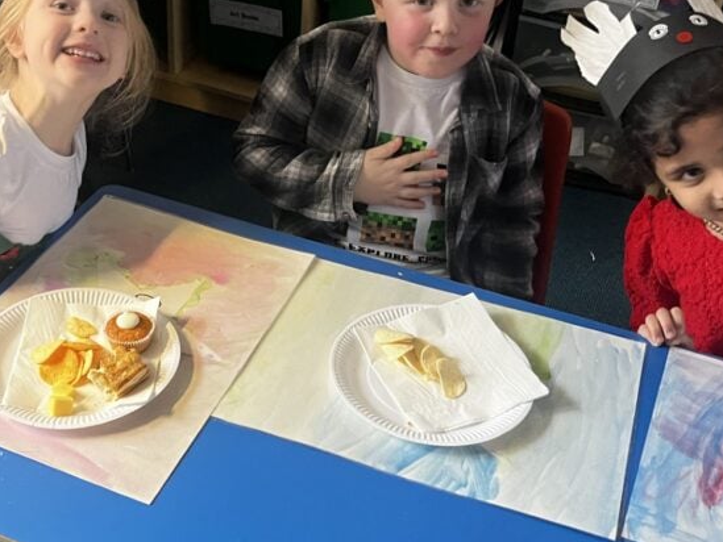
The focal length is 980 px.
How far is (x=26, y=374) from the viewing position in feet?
3.48

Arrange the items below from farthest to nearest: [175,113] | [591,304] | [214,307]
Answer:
[175,113]
[591,304]
[214,307]

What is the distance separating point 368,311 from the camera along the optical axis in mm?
1217

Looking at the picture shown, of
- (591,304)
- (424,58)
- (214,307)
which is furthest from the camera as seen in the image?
(591,304)

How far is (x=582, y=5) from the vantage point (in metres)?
2.44

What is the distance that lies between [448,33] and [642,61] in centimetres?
27

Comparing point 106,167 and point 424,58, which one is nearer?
point 424,58

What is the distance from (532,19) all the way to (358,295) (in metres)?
1.44

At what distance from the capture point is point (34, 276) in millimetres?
1205

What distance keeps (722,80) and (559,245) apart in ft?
4.35

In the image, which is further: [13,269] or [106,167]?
[106,167]

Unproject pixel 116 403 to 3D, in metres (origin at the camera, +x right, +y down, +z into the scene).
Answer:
(-0.26, 0.14, 1.03)

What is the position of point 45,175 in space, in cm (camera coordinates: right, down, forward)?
(-40, -12, 121)

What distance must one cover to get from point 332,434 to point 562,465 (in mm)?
242

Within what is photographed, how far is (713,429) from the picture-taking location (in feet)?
3.66

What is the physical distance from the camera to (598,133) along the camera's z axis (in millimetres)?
2624

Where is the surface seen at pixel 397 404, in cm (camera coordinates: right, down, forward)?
(4, 15, 108)

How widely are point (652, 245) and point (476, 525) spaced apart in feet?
2.16

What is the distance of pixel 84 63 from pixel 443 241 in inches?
25.8

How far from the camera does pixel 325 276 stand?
127 cm

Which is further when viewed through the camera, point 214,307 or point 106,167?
point 106,167

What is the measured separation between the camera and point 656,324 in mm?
1231

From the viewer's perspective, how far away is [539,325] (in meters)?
1.23
